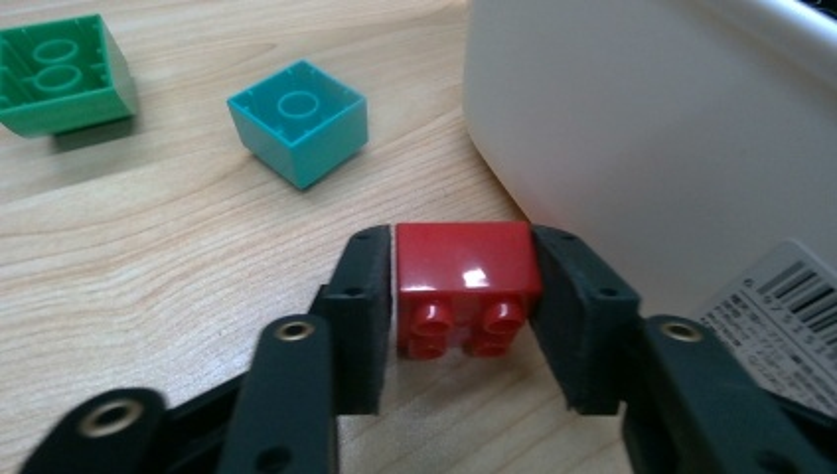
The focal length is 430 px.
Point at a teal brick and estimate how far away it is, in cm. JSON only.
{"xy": [299, 121], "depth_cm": 13.4}
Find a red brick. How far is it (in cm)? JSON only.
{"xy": [464, 267], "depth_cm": 8.4}
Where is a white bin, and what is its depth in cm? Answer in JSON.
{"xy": [632, 127], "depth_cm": 7.8}
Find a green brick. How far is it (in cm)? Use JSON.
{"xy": [62, 76], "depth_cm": 14.0}
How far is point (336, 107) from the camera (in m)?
0.143
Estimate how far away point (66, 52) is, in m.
0.149
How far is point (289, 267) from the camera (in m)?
0.127
